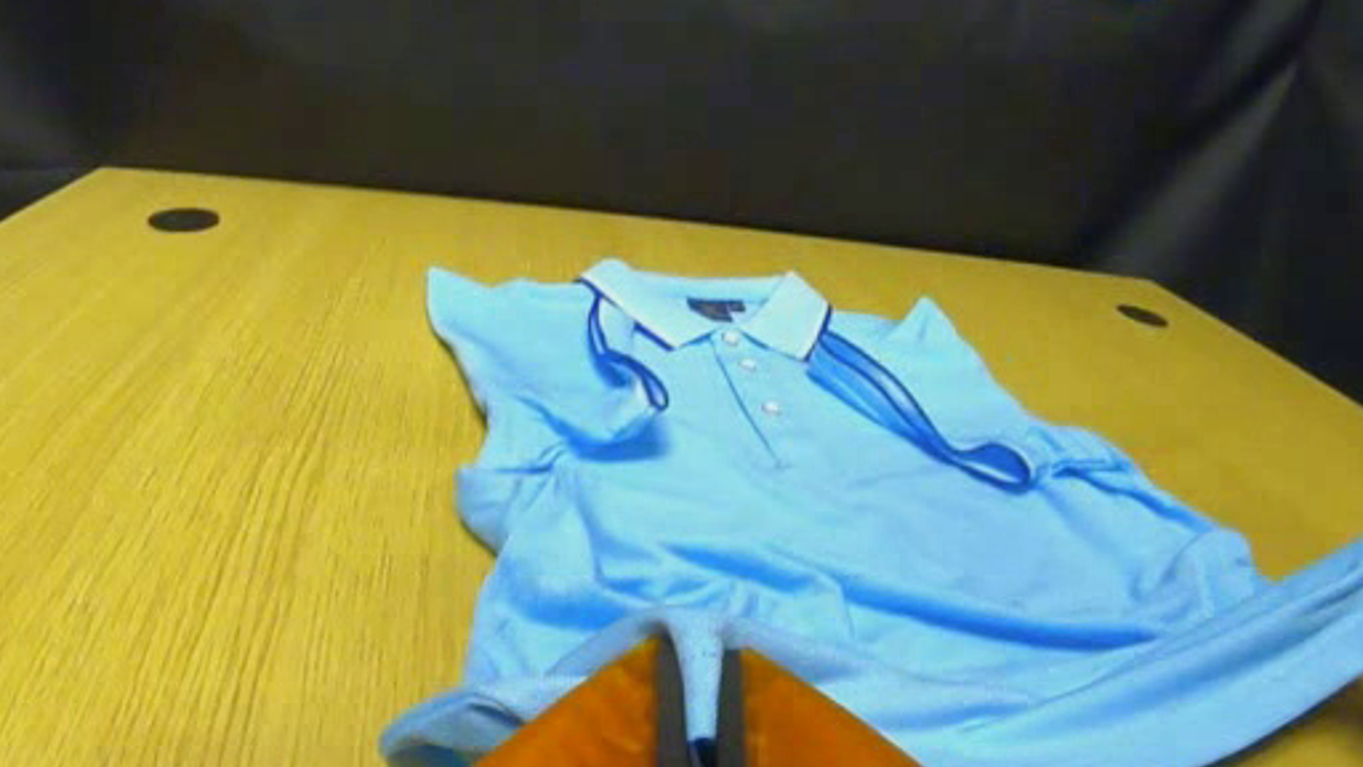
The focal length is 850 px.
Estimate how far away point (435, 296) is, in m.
0.453
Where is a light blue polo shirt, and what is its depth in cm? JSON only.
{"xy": [762, 480], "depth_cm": 34.7}
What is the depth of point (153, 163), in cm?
61.3
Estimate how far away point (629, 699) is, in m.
0.120
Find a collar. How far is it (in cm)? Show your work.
Position in the image: (783, 307)
Endpoints: (609, 300), (826, 319)
Span in pixels = √((826 − 609)² + (319 − 300)²) = 218 px
Physical span ≈ 13.8 cm
Distance = focal length × physical span ÷ span in pixels = 850 × 13.8 ÷ 218 = 53.8 cm
